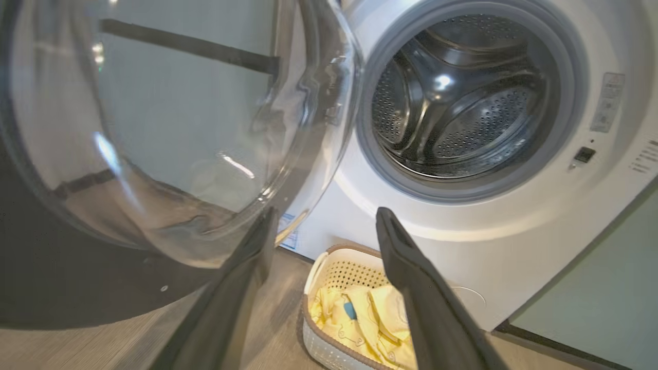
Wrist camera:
* **larger camera distance the spot at (x=434, y=230) or the spot at (x=403, y=85):** The spot at (x=434, y=230).
* **the spot at (x=429, y=57) z-depth:** 36.8 cm.
* **camera-to-spot at (x=574, y=210) distance:** 38.2 cm.
* **depth at the spot at (x=499, y=124):** 38.3 cm.
* **the spot at (x=453, y=102) depth (from camera):** 39.1 cm.
